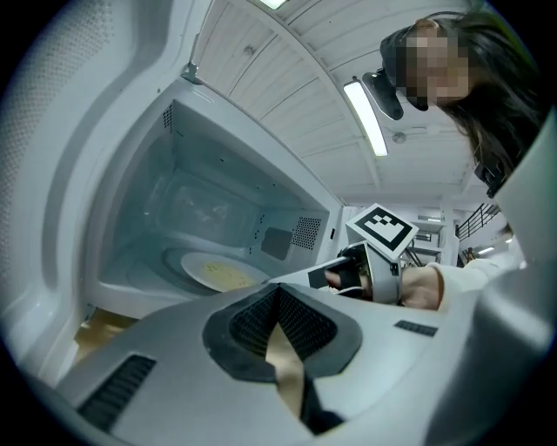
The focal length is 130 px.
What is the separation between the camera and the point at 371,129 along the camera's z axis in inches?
41.22

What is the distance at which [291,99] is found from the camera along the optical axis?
129.4cm

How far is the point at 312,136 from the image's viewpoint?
5.950ft

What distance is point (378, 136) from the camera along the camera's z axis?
3.546ft

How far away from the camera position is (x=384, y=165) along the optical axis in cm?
173.6

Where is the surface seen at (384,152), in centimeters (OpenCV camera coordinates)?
(128.0, -83.6, 123.4)

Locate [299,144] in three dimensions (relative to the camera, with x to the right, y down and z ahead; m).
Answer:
(0.372, -1.362, 2.096)

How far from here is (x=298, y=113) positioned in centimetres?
148.7

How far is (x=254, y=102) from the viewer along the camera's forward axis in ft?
4.770

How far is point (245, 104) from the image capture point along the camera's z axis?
150.5cm

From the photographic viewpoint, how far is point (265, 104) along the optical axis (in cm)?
146.7

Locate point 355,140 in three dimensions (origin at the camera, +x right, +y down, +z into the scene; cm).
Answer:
(110.9, -117.0, 156.3)
